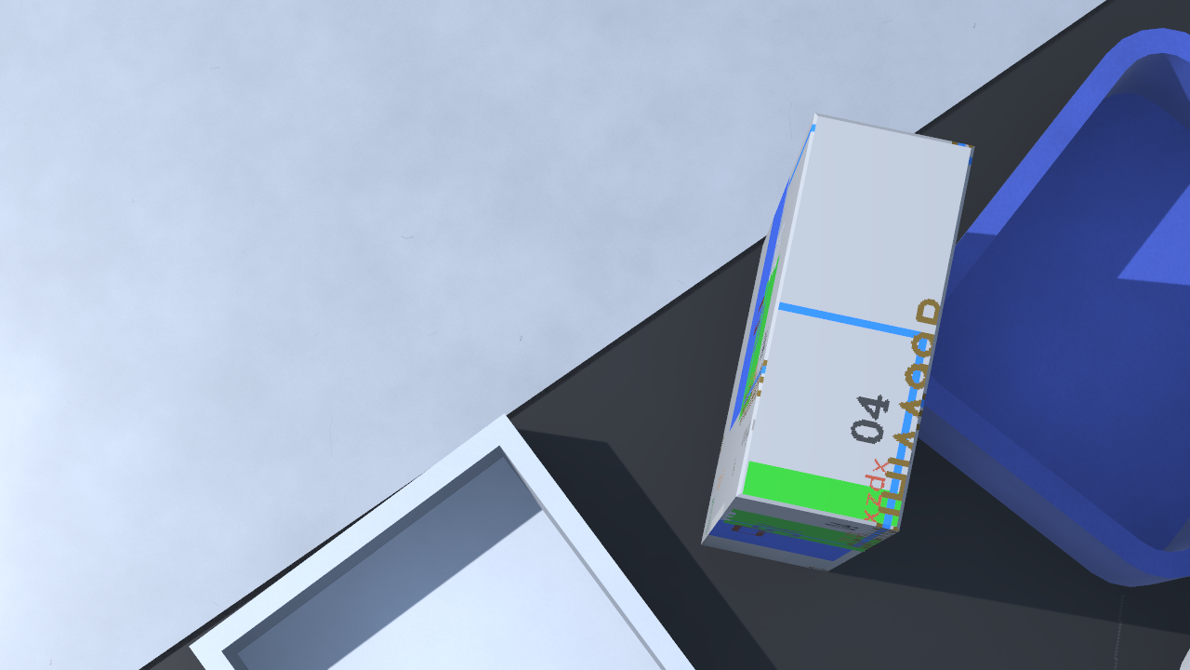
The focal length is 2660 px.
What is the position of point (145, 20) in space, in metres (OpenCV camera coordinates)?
(-0.243, -0.170, 1.437)

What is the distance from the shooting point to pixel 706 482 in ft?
2.496

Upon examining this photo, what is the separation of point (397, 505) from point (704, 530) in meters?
0.091

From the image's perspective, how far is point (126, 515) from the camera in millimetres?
1400

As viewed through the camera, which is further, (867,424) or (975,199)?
(975,199)

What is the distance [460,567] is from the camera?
0.754 m

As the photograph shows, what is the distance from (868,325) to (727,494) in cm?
6.8

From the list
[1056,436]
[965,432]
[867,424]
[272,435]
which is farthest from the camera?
[272,435]

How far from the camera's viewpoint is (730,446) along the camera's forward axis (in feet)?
2.257

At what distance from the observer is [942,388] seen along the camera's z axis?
0.714 m

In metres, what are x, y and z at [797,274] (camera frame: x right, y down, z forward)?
(0.045, -0.013, 0.592)

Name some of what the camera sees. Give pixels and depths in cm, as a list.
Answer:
- box [839,345]: 59.0 cm

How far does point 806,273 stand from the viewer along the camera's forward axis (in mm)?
592

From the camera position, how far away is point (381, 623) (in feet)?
2.466

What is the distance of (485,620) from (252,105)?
2.380 ft

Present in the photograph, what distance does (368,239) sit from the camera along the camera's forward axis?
1.421 m

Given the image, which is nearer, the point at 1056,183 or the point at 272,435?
the point at 1056,183

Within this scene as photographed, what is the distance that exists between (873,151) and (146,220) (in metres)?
0.880
